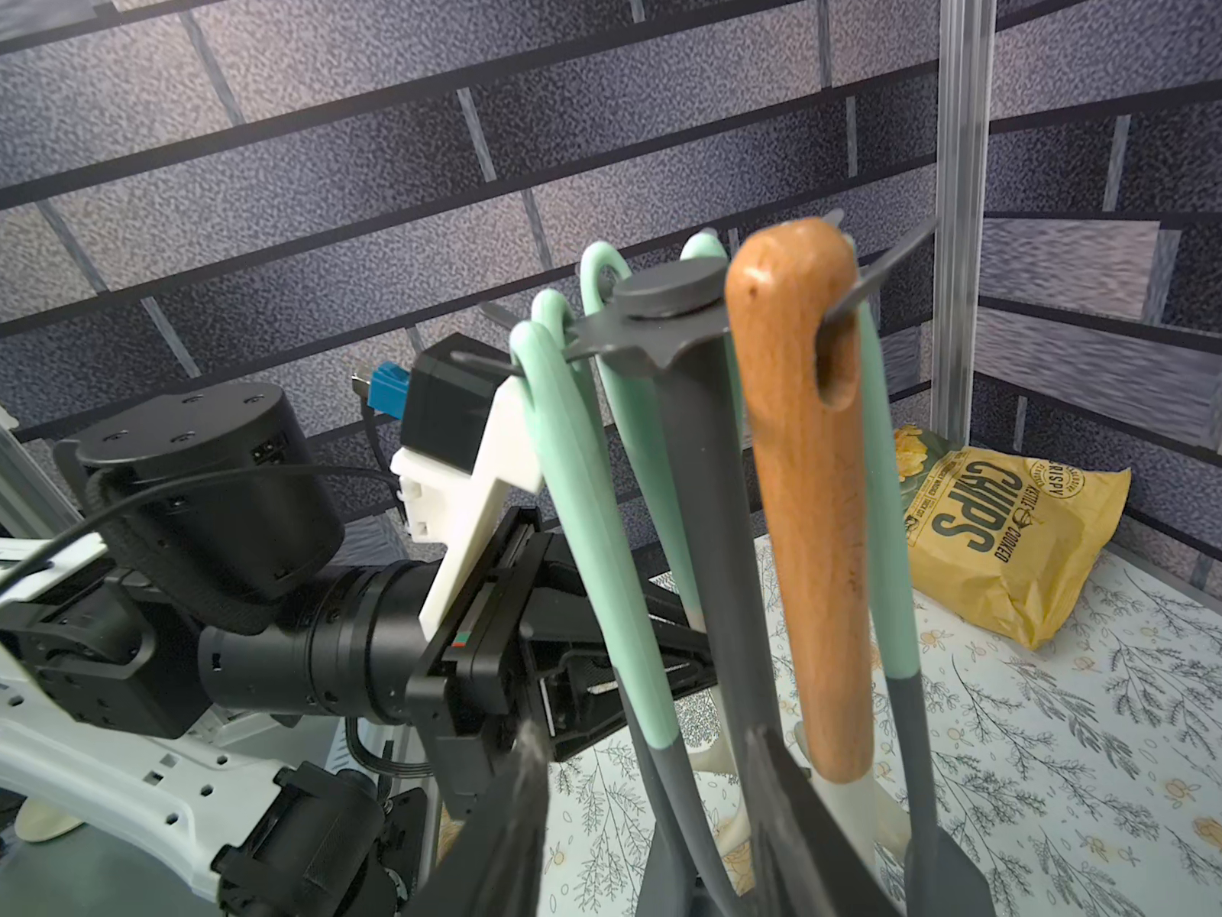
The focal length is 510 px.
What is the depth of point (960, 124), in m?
0.556
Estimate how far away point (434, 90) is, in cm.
45.3
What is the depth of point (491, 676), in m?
0.159
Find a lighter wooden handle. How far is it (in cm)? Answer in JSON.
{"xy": [793, 269], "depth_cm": 7.7}
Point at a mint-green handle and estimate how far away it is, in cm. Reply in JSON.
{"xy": [559, 422], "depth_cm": 10.6}
